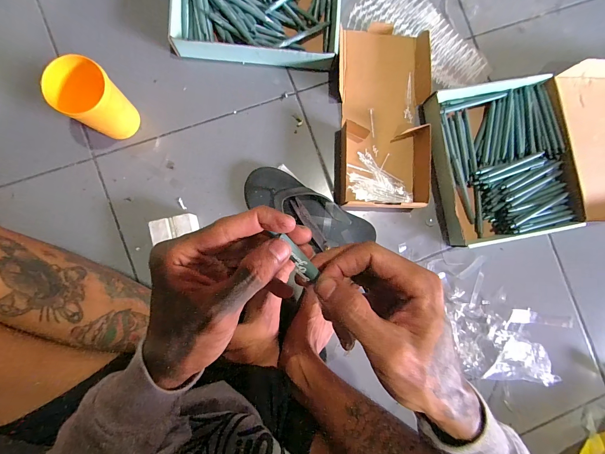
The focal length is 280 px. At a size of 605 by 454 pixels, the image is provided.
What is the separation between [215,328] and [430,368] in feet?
0.442

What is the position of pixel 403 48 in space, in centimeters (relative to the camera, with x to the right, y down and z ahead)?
(20.5, -35.9, 56.7)

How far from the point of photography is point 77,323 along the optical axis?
267mm

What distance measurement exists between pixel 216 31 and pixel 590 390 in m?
1.013

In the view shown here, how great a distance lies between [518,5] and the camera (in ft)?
2.066

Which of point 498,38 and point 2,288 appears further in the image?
point 498,38

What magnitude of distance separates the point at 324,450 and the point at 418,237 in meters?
0.400

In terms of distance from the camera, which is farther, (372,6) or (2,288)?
(372,6)

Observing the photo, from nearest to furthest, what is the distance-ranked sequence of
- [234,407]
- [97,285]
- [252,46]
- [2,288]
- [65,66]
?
[2,288]
[97,285]
[234,407]
[65,66]
[252,46]

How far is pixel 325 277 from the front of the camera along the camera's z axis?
0.649 ft

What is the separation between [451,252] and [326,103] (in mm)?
392

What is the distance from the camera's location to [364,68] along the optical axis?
0.567 metres

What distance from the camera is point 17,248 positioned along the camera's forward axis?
24.7 centimetres

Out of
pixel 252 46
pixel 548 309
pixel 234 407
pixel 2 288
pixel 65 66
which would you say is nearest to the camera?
pixel 2 288

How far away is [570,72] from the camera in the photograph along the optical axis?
55.8 cm

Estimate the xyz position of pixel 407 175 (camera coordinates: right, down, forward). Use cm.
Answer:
(21.6, -10.7, 57.5)

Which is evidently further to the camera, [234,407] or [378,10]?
[378,10]

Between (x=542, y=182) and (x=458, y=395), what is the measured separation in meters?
0.555

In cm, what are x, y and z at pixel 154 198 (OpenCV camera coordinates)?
(-28.0, -5.5, 53.2)

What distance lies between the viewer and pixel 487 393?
554mm

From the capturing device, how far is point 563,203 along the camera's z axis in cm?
54.2

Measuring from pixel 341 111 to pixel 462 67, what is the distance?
27.3cm

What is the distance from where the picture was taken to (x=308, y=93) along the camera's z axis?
1.833 feet
